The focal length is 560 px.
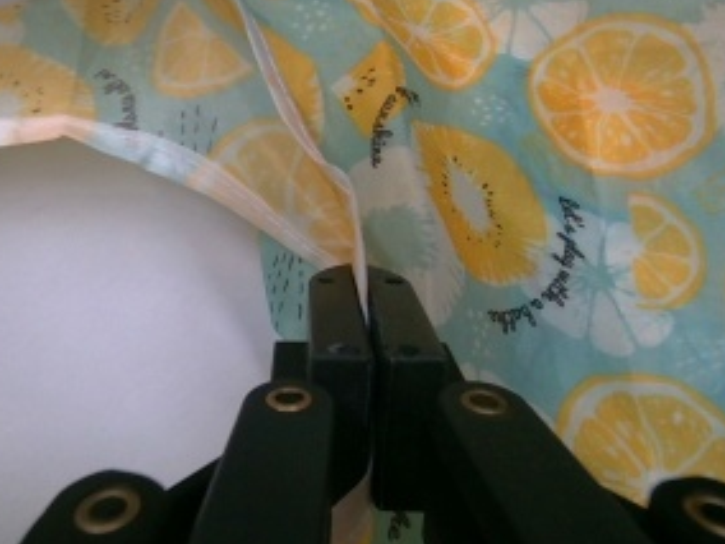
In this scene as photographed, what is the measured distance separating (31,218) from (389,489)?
0.373 ft

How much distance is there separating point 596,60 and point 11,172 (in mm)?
173

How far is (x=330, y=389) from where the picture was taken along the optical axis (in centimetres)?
7.5

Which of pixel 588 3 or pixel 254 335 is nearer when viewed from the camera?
pixel 254 335

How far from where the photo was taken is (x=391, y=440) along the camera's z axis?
0.077 metres

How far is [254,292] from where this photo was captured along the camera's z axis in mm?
118

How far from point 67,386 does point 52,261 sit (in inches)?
1.28

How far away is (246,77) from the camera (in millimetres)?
139

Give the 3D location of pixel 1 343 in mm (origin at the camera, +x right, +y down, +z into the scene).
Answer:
(-84, 17, 120)

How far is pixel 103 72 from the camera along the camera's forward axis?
0.128m

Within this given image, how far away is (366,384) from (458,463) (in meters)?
0.017

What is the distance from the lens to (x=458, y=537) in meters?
0.066

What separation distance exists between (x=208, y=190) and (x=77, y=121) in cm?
3.2

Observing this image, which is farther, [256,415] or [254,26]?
[254,26]

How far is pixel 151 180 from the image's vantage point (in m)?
0.126

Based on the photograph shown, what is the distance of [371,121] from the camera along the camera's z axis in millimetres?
149

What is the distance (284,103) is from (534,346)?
8.6 centimetres

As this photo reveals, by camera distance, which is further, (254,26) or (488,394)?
(254,26)

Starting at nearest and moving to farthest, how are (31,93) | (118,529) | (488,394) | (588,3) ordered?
(118,529) < (488,394) < (31,93) < (588,3)

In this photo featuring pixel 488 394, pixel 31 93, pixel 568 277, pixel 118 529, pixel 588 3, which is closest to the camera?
pixel 118 529

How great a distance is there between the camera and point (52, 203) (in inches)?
5.24

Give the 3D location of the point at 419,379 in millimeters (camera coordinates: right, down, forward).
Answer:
(7, 14, 76)

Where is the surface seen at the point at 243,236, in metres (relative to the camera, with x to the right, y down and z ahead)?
(-0.027, -0.008, 0.122)
